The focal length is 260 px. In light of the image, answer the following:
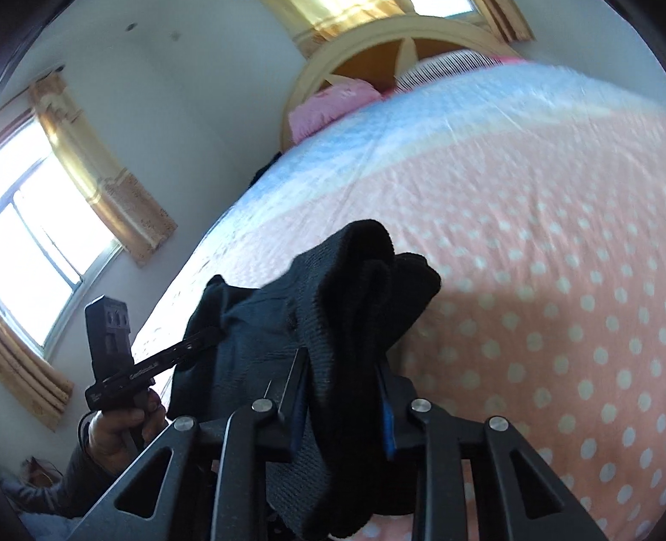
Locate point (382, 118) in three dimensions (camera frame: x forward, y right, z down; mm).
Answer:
(751, 158, -504)

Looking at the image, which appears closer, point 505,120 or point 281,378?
point 281,378

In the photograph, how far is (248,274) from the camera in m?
0.402

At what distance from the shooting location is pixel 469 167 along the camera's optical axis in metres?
0.253

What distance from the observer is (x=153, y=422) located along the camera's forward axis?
0.635 feet

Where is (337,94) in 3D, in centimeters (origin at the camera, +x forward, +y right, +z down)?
(122.4, 1.9, -98.5)

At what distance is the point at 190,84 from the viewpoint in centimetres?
160.1

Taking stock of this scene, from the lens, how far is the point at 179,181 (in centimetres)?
160.3

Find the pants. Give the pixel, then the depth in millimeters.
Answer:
[347, 292], 117 millimeters

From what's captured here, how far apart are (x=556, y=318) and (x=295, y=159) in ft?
3.503

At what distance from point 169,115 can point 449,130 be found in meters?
2.180

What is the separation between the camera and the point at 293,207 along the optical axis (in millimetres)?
506

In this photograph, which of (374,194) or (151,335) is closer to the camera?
(374,194)

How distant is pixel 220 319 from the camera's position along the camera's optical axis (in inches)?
9.99

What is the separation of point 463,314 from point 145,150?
2.080 m

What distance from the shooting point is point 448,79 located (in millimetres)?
857

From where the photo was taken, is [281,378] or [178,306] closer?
[281,378]

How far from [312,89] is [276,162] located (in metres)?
0.732
